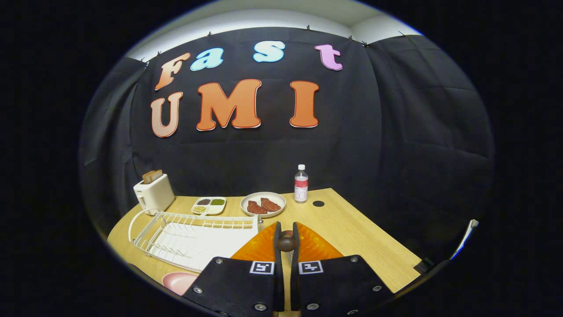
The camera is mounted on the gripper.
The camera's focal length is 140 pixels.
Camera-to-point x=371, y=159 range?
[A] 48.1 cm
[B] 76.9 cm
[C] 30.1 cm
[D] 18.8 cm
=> B
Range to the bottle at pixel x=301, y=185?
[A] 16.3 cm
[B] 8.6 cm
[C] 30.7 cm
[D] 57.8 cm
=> D
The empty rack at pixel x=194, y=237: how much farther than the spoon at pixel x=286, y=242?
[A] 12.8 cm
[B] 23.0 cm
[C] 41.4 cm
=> B
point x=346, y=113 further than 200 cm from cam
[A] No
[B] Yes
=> A
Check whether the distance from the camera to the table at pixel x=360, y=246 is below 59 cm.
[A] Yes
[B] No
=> A
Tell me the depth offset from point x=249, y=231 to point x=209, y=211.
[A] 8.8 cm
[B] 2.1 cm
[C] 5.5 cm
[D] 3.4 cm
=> A
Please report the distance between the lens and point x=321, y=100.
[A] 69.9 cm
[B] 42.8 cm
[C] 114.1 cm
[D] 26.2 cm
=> A
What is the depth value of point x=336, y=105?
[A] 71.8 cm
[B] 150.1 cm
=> A
